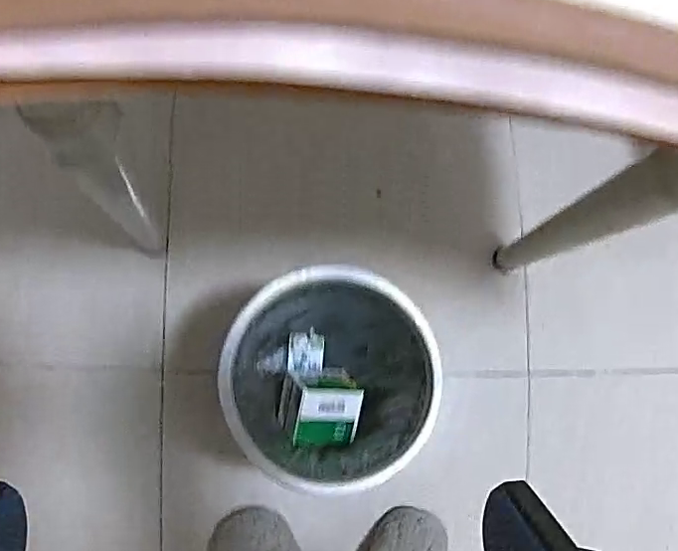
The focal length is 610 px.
**Say the depth of point (213, 141). [centimeters] Reply in plain English.**
93.6 centimetres.

**Camera distance of point (210, 429)? [centimeters] Reply in plain English.**
That's 85.1 centimetres.

**Let me know the depth of point (565, 474). [centimeters] Reply in plain English.**
Estimated at 93.5 centimetres.

**Determine the distance from point (324, 238) to point (42, 352). [centimeters] Reply in plain English.**
Roughly 46.1 centimetres in a straight line.

**Can you estimate how far point (210, 429) is from point (204, 344)? [centimeters] Reply in plain English.**
I'd say 12.4 centimetres.

**what is distance between point (213, 141) and point (5, 466)
[centimeters] Reply in plain English.**
Around 59.9 centimetres, point to point.

**Point (324, 238): less than 200 centimetres from camera?**
yes

